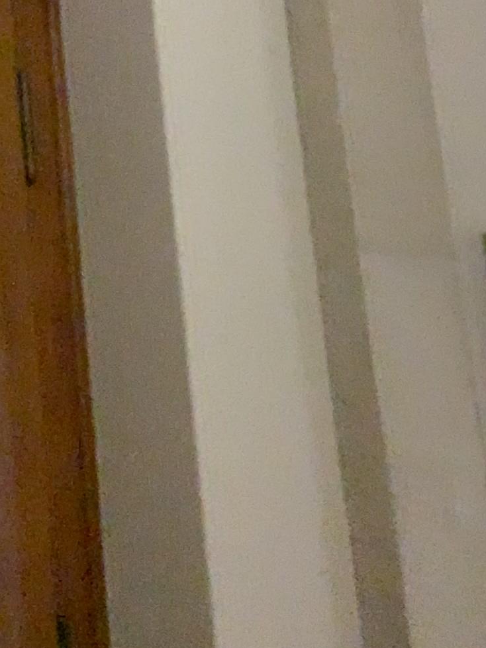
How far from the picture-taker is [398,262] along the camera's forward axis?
8.06ft

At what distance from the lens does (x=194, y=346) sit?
196cm

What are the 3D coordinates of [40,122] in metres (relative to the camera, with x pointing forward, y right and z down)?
(2.07, -0.40, -0.40)

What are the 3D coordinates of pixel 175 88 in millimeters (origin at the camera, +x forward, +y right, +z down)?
(2022, -133, -458)

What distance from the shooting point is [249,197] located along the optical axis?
7.21ft

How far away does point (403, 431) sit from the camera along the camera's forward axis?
236 cm

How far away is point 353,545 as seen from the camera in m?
2.30

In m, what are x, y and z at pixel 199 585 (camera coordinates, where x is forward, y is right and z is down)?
(1.92, -0.08, 0.46)

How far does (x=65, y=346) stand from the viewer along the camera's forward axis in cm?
208

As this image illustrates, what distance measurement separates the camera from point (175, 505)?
195 cm

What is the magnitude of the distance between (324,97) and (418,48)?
0.57m

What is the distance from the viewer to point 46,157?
2074 mm

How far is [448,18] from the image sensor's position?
326cm
